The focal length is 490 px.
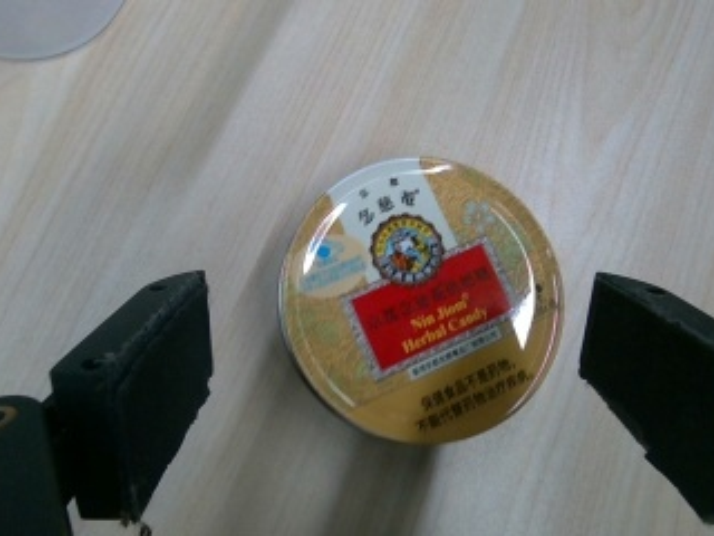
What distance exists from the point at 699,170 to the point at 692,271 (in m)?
0.035

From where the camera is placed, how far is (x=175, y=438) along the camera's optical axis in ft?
0.258

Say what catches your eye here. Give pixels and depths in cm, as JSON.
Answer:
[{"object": "round gold candy tin", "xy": [422, 300], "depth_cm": 11.7}]

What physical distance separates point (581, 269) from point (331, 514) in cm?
10.2

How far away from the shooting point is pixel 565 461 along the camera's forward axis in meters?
0.137

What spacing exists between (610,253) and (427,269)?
0.231 ft

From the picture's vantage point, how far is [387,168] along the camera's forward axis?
0.122 m

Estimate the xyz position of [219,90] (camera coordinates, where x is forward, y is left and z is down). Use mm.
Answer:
(147, 42, -54)

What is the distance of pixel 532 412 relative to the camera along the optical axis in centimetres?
13.9

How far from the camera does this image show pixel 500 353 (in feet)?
0.383

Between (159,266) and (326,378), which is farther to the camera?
(159,266)

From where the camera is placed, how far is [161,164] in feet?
0.462

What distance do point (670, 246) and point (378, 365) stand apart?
0.354 ft

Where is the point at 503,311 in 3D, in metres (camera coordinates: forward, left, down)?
(0.119, -0.036, 0.011)

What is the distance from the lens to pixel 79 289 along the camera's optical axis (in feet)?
0.432

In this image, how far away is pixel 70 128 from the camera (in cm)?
14.0

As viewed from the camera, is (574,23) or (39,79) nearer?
(39,79)

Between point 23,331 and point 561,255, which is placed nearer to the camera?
point 23,331
